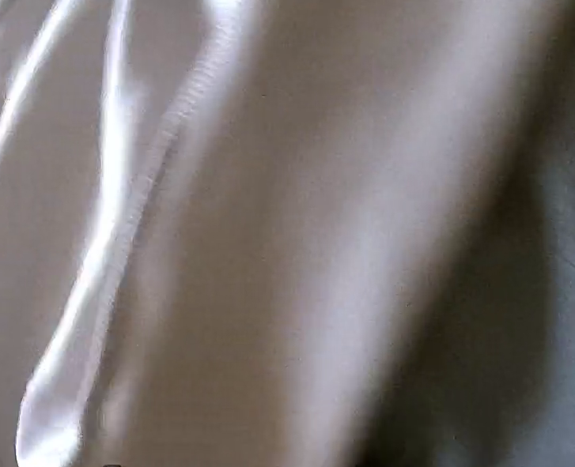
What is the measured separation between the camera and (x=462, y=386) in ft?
0.390

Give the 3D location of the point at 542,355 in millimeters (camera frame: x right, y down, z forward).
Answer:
(50, 22, 106)

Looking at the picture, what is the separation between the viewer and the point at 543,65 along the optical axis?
10.8 centimetres

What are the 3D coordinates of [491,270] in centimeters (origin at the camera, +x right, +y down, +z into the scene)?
(4.2, 0.7, 11.7)

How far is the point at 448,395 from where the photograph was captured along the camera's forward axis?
121mm

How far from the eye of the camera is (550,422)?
103 mm

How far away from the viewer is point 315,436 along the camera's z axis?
121 millimetres

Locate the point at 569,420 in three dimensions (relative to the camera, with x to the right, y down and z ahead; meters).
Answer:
(0.055, 0.034, 0.100)

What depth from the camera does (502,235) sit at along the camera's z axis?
0.116 metres

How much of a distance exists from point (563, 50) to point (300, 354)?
87 mm

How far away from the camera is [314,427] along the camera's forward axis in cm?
12.2

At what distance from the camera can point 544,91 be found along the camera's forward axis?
110 millimetres

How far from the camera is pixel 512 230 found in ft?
0.375
